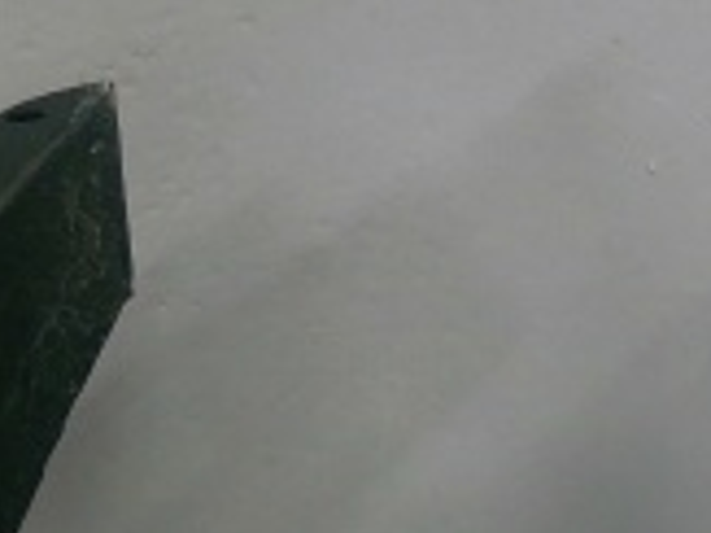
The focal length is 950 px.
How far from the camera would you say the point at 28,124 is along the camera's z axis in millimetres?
93

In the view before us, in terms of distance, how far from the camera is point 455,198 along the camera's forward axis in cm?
13.2

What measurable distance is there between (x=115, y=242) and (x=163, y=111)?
0.03 m

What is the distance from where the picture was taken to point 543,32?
142 millimetres

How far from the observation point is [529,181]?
134mm

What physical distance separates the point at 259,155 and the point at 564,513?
0.201 feet

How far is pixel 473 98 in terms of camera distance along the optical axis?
0.449 ft

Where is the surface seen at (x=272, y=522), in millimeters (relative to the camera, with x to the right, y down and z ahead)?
(-10, 30, 117)

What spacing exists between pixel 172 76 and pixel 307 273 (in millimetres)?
34

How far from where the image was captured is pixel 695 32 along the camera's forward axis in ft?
0.47

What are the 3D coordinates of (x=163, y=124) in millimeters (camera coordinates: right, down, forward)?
(-26, -20, 130)

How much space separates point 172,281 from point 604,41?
0.244 feet

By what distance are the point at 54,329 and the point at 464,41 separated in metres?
0.08

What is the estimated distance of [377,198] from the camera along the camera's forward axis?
0.13m

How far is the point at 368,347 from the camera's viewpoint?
125 mm

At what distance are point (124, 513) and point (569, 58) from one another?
8.8 centimetres

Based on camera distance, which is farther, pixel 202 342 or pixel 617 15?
pixel 617 15

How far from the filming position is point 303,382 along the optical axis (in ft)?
0.40

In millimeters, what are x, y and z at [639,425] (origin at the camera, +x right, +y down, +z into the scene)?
(37, 21, 126)
